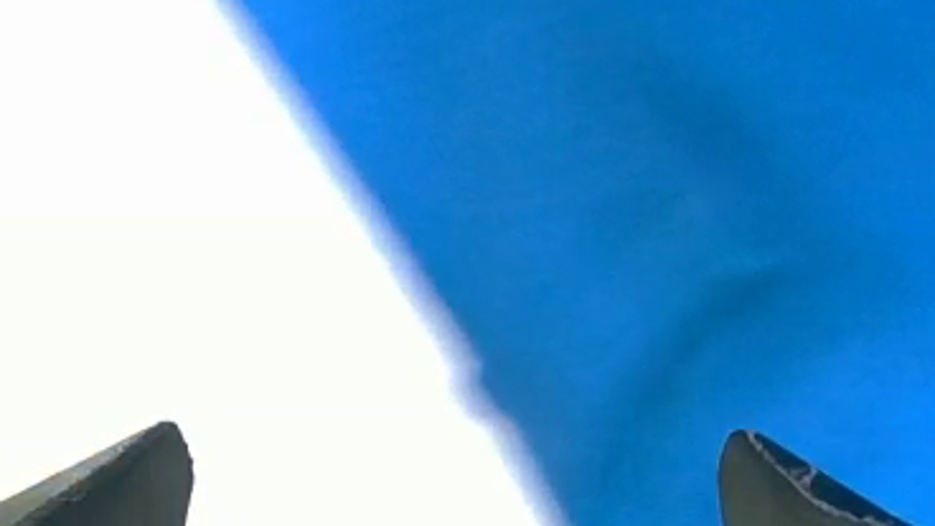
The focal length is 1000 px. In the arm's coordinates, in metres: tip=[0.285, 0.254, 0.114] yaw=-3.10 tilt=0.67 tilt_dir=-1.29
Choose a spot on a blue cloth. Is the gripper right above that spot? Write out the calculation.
Blue cloth: pixel (816, 85)
Going straight down, the gripper lands at: (544, 320)
Gap right in the picture ≈ 0.059 m
Gap up in the picture ≈ 0.056 m
Picture right, in the arm's axes = (cos(yaw), sin(yaw)) = (cos(-3.10), sin(-3.10)) = (-0.999, -0.042)
Picture up, in the arm's axes = (-sin(yaw), cos(yaw)) = (0.042, -0.999)
Move = gap right × picture right + gap up × picture up = 0.059 × (-0.999, -0.042) + 0.056 × (0.042, -0.999) = (-0.057, -0.058) m
Goal = tip + move = (0.285, 0.254) + (-0.057, -0.058) = (0.228, 0.196) m
Length of the move = √((-0.057)² + (-0.058)²) = 0.081 m
Lined up (within 0.02 m)? 0.081 ≥ 0.02, so no
